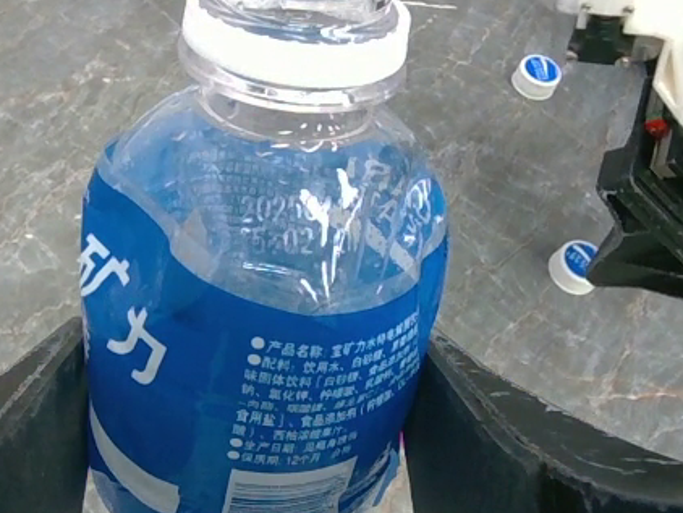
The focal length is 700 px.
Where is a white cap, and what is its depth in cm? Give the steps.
Location: (570, 261)
Opposite edges: (569, 293), (574, 241)
Size in pixels = √((574 − 569)² + (293 − 241)²) = 52 px
Actual size ≈ 3.1 cm
Depth = focal length × actual size ÷ size in pixels = 700 × 3.1 ÷ 52 = 41.7 cm
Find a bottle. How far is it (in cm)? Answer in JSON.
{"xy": [266, 246], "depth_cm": 9.6}
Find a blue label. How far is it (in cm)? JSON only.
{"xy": [251, 395], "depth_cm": 10.1}
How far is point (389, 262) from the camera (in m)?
0.102
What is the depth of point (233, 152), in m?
0.099
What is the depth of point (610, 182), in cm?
28.4
